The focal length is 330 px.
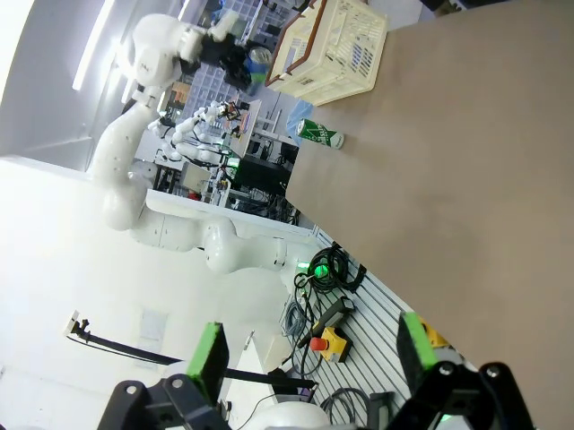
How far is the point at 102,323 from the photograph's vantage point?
4.299ft

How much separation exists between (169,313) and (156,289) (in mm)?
128

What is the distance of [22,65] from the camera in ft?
5.300

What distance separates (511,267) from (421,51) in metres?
0.544

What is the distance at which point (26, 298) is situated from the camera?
3.936ft

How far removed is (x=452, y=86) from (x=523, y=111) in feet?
0.651

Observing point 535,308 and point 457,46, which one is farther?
point 457,46

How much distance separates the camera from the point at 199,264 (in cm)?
135.1

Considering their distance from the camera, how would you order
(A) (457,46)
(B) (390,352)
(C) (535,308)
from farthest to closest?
(B) (390,352) → (A) (457,46) → (C) (535,308)

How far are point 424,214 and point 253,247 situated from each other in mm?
587

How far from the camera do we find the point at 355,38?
0.764 m

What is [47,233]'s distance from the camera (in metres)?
1.174

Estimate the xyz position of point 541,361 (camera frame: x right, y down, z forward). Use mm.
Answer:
(320, 166, 274)

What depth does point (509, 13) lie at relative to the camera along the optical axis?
37.5 cm

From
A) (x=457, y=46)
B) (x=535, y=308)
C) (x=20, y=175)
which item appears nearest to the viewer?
(x=535, y=308)

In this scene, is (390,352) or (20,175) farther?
(20,175)

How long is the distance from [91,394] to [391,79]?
192.9cm

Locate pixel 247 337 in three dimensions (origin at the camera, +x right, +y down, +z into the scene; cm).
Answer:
(-14.0, 53.3, 147.4)

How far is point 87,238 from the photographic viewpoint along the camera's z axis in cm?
122.2

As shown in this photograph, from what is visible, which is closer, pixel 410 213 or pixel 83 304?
pixel 410 213

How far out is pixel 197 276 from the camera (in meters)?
1.360

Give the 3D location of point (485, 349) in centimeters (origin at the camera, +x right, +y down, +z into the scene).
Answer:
(29.2, 17.6, 36.8)

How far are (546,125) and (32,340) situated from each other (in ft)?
6.557
